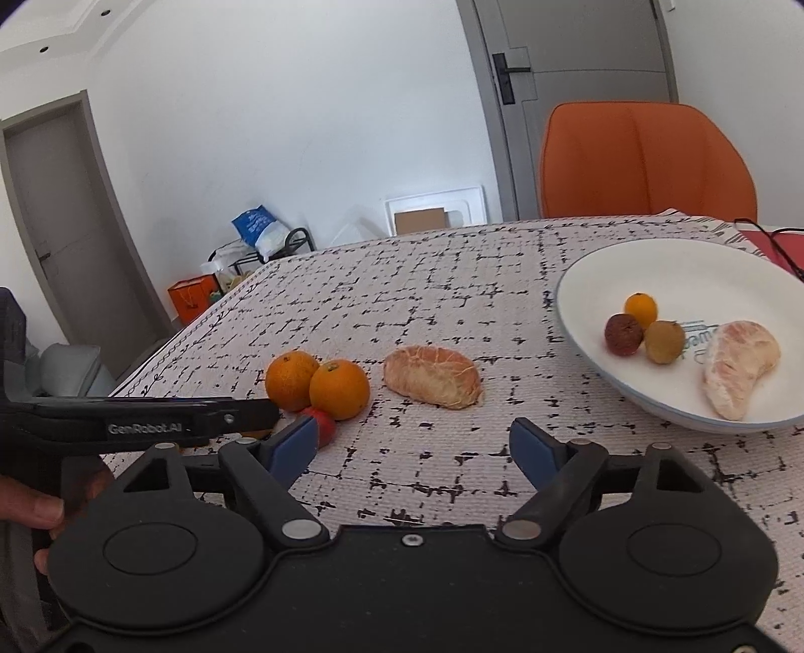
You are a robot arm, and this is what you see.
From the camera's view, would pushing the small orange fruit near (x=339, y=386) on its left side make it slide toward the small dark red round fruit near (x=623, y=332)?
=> yes
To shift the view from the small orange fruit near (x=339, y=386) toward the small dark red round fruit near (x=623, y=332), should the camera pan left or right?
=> right
